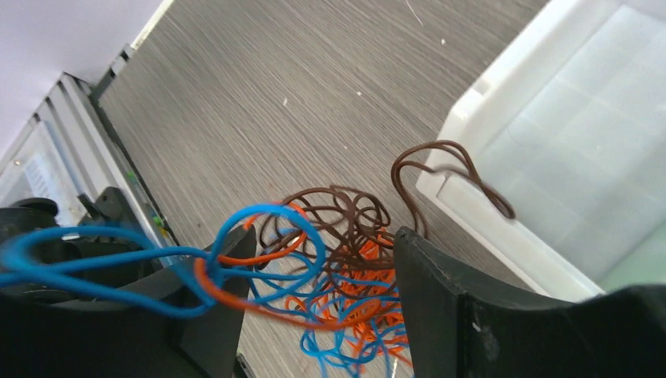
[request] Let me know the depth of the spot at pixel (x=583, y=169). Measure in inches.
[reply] 8 in
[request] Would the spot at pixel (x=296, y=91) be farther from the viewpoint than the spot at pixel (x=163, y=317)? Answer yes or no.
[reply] Yes
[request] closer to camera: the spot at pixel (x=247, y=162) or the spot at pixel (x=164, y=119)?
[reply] The spot at pixel (x=247, y=162)
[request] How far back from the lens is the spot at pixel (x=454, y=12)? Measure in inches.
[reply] 10 in
